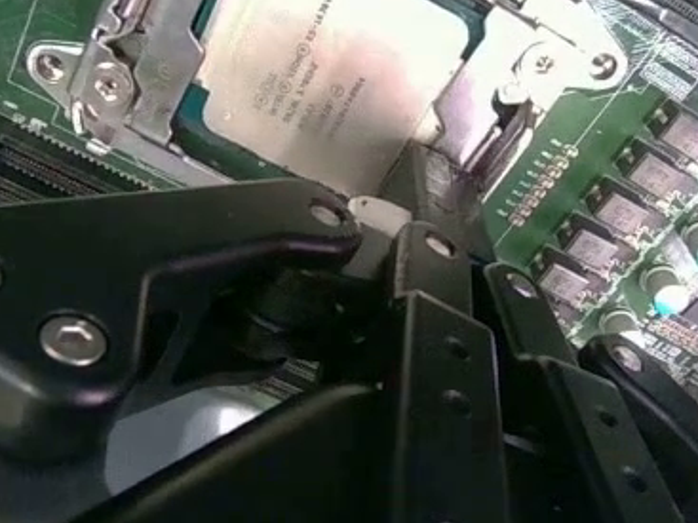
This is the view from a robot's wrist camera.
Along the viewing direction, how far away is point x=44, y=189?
About 16.1 centimetres.
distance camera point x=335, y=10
About 13.6 centimetres.
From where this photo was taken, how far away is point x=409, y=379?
About 8.4 centimetres.
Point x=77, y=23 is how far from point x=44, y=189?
About 3.6 centimetres.
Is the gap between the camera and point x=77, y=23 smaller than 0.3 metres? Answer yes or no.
Yes.
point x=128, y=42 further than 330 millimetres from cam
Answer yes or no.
No.
